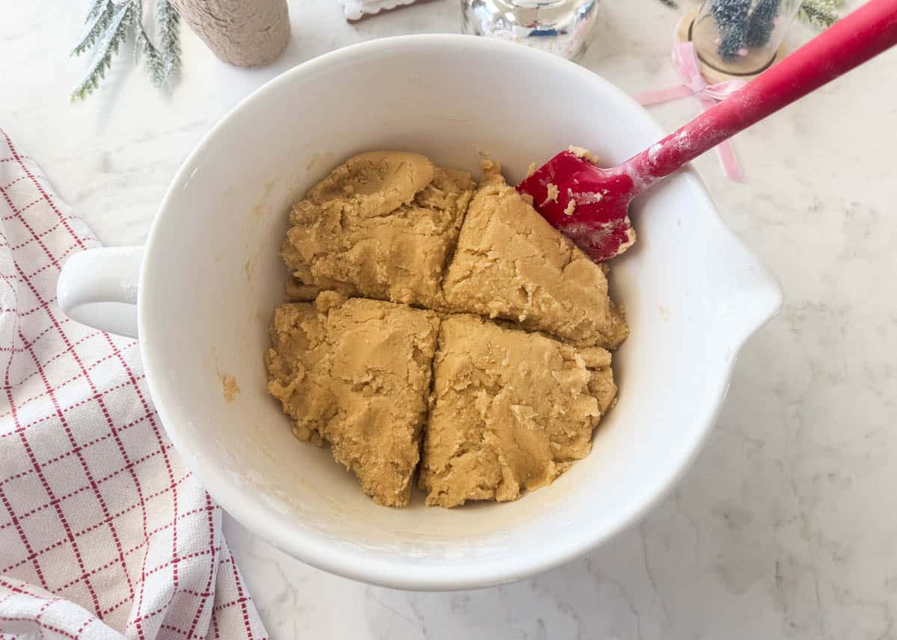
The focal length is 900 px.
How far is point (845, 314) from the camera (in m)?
0.464
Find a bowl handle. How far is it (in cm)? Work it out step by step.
Pixel: (102, 289)
Edges: (99, 249), (105, 330)
Span in pixels = √((105 - 99)² + (330 - 249)²) = 81 px
True span ≈ 3.2 cm
Distance = focal length · true span / span in pixels = 900 · 3.2 / 81 = 35.6 cm
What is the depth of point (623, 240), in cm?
40.6
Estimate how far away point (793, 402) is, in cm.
44.7
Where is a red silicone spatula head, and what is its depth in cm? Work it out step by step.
Pixel: (584, 202)
Edges: (543, 165), (632, 245)
Span in pixels = √((632 - 543)² + (245 - 165)²) = 120 px
True span ≈ 5.4 cm
Distance = focal length · true span / span in pixels = 900 · 5.4 / 120 = 40.5 cm
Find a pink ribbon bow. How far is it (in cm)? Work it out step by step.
Pixel: (703, 97)
Edges: (673, 45), (743, 178)
Span in pixels = √((743 - 673)² + (178 - 45)²) = 150 px
True span ≈ 8.4 cm
Distance = focal length · true span / span in pixels = 900 · 8.4 / 150 = 50.4 cm
